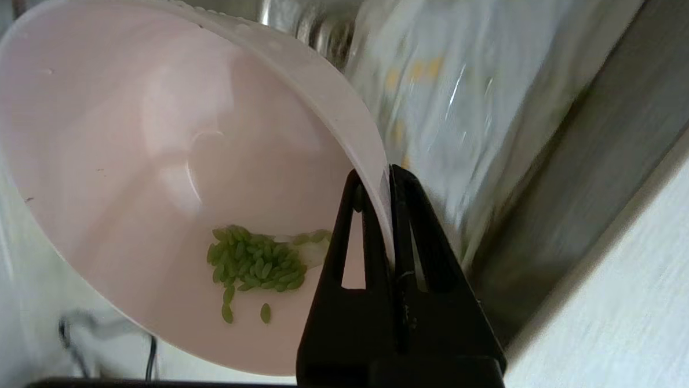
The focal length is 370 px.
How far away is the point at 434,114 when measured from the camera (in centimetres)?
41.7

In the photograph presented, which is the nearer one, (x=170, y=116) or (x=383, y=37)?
(x=170, y=116)

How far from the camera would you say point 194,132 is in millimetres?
181

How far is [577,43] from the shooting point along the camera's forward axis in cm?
33.8

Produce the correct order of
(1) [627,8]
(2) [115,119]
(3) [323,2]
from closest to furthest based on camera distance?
(2) [115,119], (1) [627,8], (3) [323,2]

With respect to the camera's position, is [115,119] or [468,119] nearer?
[115,119]

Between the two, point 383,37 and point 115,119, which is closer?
point 115,119

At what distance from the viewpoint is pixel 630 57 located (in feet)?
1.05

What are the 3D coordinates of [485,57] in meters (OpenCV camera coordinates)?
(0.144, -0.139, 0.377)

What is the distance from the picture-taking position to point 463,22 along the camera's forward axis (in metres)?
0.37

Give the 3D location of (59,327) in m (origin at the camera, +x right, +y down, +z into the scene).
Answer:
(-0.394, 0.185, 0.513)

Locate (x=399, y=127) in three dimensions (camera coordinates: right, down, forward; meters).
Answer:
(0.064, -0.077, 0.435)

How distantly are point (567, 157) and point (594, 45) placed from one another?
10.6 cm

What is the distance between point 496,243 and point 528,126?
143 mm

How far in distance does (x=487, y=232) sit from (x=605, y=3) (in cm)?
25.1

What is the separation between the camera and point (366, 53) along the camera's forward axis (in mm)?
428

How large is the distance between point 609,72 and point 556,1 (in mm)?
81

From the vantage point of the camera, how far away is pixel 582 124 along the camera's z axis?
358 mm

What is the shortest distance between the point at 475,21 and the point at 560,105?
0.387 feet

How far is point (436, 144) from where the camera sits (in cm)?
42.7

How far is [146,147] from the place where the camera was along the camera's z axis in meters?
0.18

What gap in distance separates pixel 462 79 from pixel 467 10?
6.6cm

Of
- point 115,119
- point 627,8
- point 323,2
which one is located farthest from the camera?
point 323,2
